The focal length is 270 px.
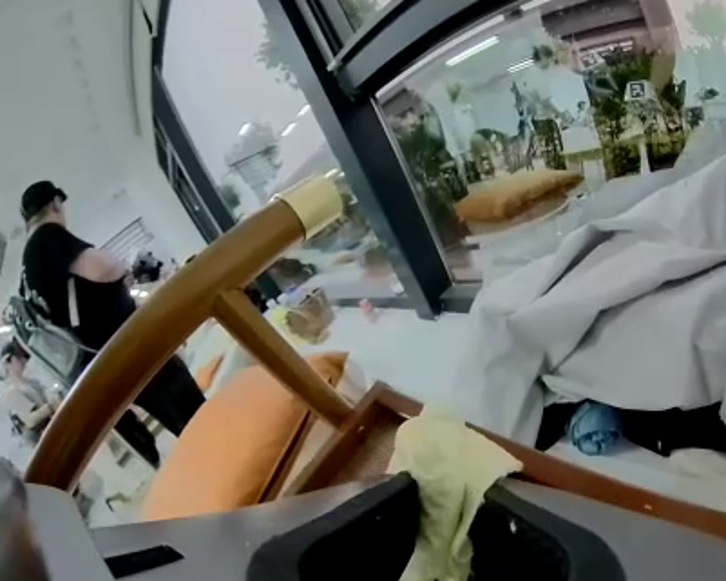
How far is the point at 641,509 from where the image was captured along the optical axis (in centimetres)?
3.8

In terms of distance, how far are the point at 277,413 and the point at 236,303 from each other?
0.409 metres

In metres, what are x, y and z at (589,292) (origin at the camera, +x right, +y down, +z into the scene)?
(0.265, -0.009, 0.257)

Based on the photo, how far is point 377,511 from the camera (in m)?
0.068

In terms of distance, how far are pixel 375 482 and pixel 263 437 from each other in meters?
0.437

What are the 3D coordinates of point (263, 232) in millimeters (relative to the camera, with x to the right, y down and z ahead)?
(-51, -30, 145)

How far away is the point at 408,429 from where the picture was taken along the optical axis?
0.329 ft

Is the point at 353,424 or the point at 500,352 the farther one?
the point at 500,352

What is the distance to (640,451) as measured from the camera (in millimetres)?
186

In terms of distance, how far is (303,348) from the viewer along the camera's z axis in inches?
43.63

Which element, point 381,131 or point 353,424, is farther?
point 381,131

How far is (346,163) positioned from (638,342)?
2.228ft

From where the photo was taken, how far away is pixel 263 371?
611mm

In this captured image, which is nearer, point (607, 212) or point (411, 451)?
point (411, 451)

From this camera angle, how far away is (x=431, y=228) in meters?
0.757

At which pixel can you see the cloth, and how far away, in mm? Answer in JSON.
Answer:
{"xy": [448, 462], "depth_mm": 81}

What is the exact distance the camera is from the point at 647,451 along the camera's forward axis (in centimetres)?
17.9

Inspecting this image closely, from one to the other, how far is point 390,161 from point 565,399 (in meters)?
0.654
